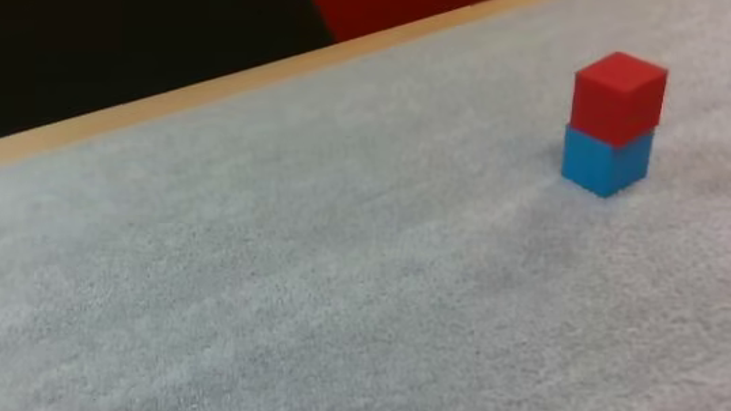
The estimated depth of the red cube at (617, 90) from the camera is 0.50 meters.
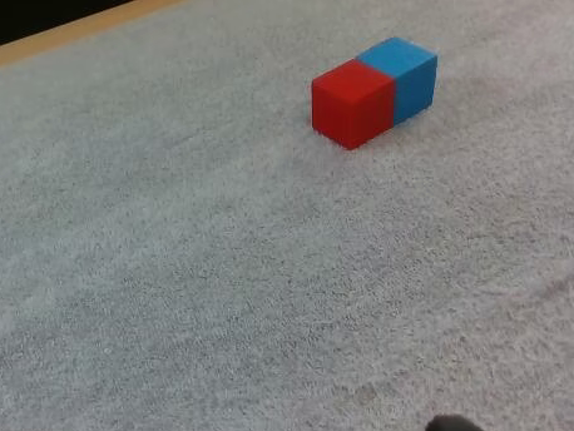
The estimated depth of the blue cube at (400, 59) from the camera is 0.52 meters.
